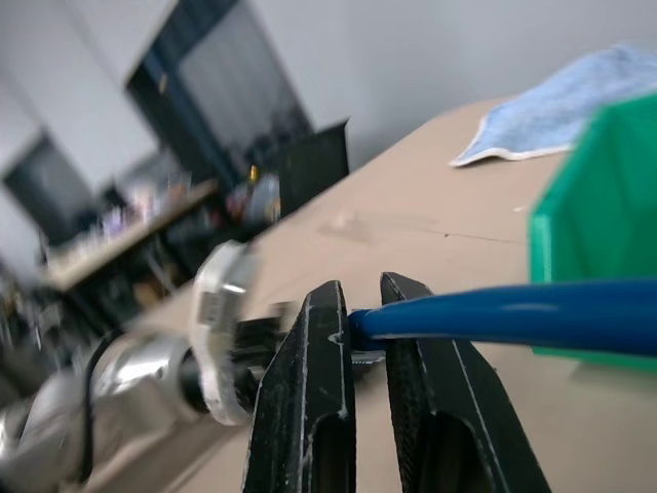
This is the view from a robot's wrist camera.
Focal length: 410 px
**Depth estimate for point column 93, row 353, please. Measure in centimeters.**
28.3

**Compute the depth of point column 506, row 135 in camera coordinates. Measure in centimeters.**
47.5

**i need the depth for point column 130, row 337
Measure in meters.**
0.291

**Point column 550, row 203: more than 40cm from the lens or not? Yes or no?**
no

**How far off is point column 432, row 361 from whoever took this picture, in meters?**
0.065

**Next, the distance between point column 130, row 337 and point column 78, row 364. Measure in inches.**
1.5

